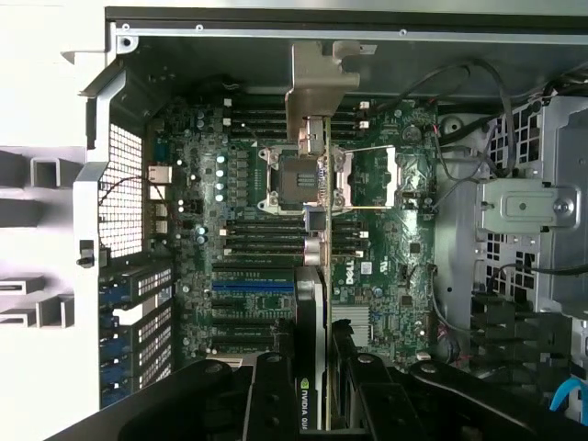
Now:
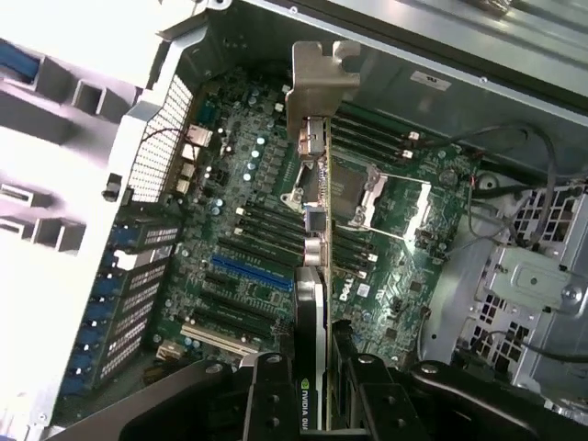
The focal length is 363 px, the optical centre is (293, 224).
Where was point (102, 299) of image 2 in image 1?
[116, 361]
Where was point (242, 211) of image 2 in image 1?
[225, 232]
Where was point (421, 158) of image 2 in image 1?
[379, 124]
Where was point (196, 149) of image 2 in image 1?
[161, 188]
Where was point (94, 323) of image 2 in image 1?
[116, 385]
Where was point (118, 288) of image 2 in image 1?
[127, 345]
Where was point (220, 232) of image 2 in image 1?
[212, 259]
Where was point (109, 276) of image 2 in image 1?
[115, 336]
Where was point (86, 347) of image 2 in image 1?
hidden
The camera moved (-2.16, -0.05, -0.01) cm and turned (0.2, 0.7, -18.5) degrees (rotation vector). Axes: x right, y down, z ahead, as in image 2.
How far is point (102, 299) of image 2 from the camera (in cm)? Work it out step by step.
In image 1: (116, 361)
Lens distortion: small
Without the rotation = (116, 361) rotated by (-0.2, -0.7, 18.5) degrees = (75, 299)
Parallax in x = 75 - 102 = -27 px
Pixels from centre = 75 - 293 = -218 px
Depth = (focal length × move right - pixels from centre × move ahead) / parallax = (363 × (-2.16) - (-218) × (-0.01)) / (-27) = (-784.08 - 2.18) / (-27) = -786.26 / (-27) = 29.1 cm
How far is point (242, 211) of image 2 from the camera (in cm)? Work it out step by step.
In image 1: (225, 232)
Lens distortion: small
Without the rotation = (225, 232) rotated by (-0.2, -0.7, 18.5) degrees = (221, 211)
Parallax in x = 221 - 242 = -21 px
Pixels from centre = 221 - 293 = -72 px
Depth = (focal length × move right - pixels from centre × move ahead) / parallax = (363 × (-2.16) - (-72) × (-0.01)) / (-21) = (-784.08 - 0.72) / (-21) = -784.8 / (-21) = 37.4 cm
